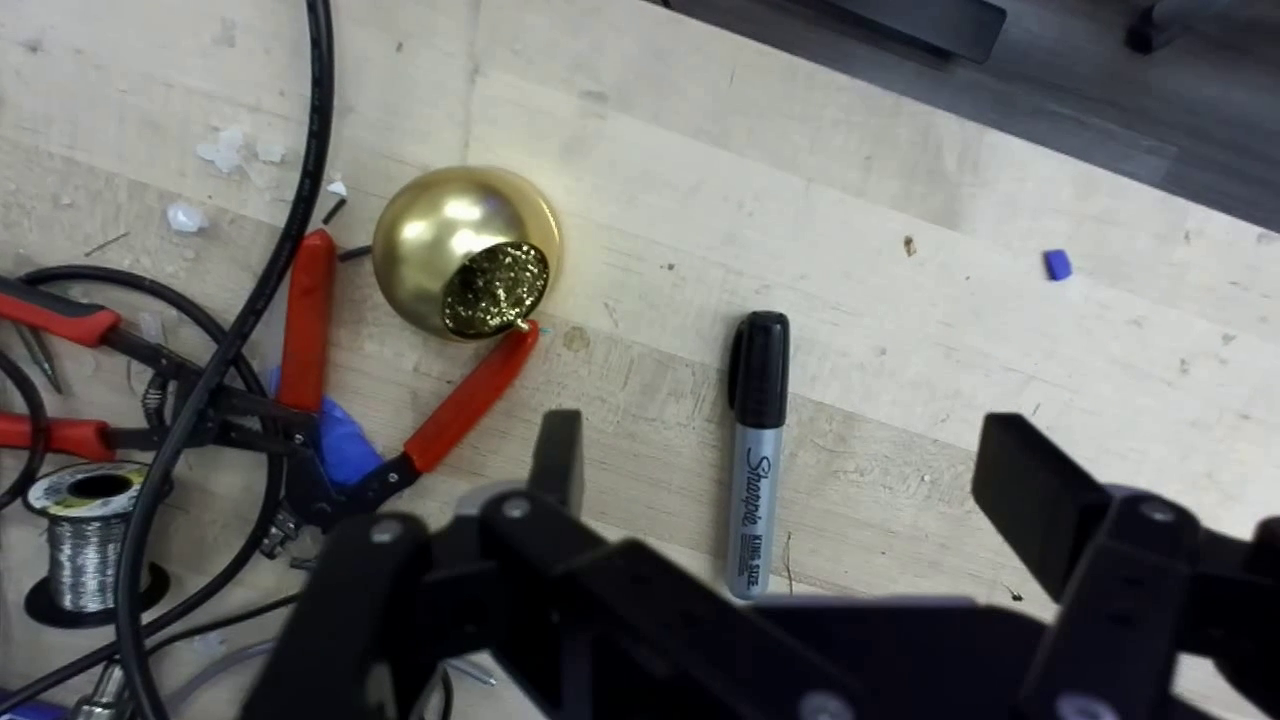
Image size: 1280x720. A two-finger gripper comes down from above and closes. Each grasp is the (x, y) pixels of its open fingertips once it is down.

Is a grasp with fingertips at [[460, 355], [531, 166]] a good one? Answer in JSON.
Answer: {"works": true}

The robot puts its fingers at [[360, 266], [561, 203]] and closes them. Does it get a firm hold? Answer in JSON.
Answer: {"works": true}

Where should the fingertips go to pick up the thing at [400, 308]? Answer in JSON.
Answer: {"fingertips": [[435, 348], [509, 151]]}

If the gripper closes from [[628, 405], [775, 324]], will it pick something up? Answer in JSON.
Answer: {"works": false, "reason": "finger_hits_object"}

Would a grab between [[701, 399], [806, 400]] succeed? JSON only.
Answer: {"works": true}

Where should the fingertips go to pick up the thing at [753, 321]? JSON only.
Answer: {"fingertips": [[707, 451], [799, 451]]}

